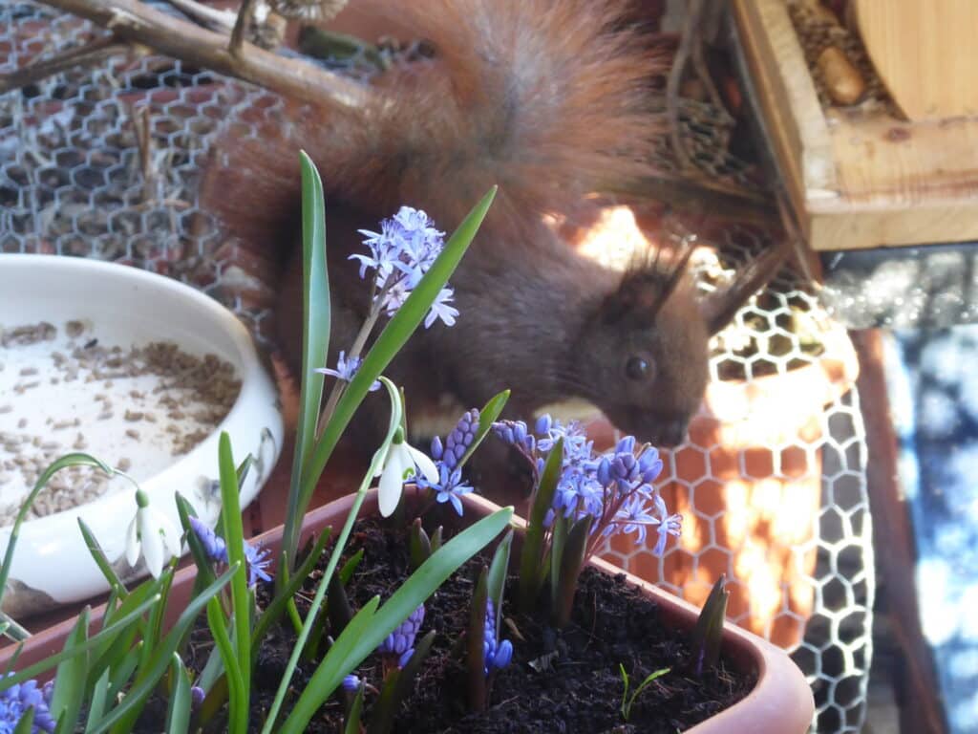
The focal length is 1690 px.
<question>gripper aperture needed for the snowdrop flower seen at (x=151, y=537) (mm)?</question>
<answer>16 mm</answer>
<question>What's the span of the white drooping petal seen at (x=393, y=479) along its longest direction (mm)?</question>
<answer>21 mm</answer>
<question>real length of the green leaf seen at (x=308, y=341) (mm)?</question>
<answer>119 mm</answer>
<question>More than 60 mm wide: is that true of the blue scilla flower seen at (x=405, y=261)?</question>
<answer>No</answer>
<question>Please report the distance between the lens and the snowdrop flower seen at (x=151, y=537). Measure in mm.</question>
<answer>485 mm</answer>
